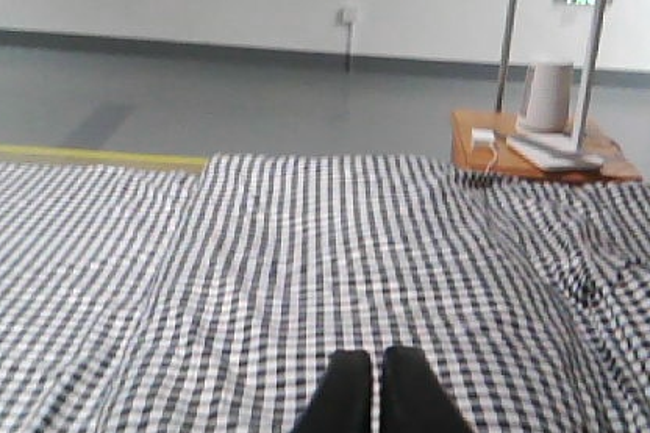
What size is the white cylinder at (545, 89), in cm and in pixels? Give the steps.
Actual size ≈ 17.2 cm
Endpoints: (541, 131), (548, 63)
Size in the image = √((548 − 541)² + (131 − 63)²) = 68 px
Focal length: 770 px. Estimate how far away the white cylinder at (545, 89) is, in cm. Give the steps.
Distance = focal length × actual size ÷ size in the image = 770 × 17.2 ÷ 68 = 194.8 cm
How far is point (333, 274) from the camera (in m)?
1.03
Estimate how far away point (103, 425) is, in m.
0.78
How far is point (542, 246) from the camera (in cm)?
121.5
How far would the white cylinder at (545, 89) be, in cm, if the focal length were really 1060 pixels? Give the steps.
Distance = focal length × actual size ÷ size in the image = 1060 × 17.2 ÷ 68 = 268.1 cm
